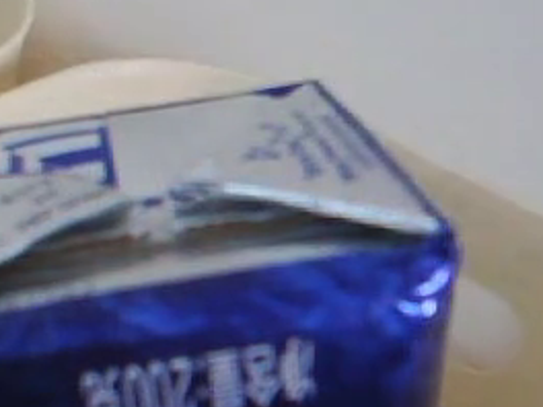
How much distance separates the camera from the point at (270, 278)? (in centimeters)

I'd say 7.2 centimetres.

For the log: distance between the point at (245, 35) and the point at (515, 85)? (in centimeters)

That's roughly 7.2 centimetres.

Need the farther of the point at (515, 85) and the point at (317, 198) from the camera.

It would be the point at (515, 85).

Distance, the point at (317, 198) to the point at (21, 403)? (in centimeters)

I'd say 2.7 centimetres.

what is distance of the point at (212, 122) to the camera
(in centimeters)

That's 9.6 centimetres.

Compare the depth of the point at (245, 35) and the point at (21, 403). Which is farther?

the point at (245, 35)

